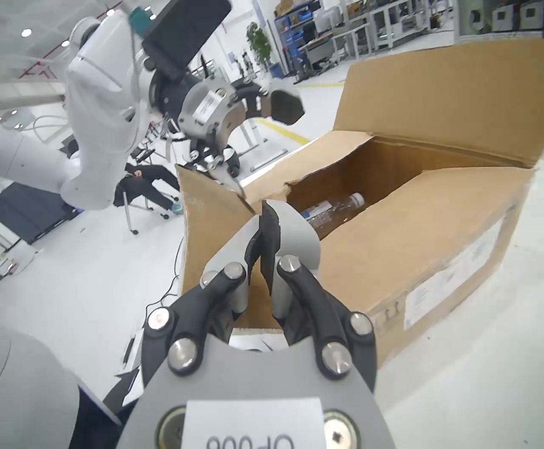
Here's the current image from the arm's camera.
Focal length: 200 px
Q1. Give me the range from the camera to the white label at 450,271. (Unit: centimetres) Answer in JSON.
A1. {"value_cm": 17.0}

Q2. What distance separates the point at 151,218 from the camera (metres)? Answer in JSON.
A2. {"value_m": 2.534}

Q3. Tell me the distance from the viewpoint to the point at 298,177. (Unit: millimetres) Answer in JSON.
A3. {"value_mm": 316}

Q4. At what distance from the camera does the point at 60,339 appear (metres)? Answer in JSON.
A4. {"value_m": 1.622}

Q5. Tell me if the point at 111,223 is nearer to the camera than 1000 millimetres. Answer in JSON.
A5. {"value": false}

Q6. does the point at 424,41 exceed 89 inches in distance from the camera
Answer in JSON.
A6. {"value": true}

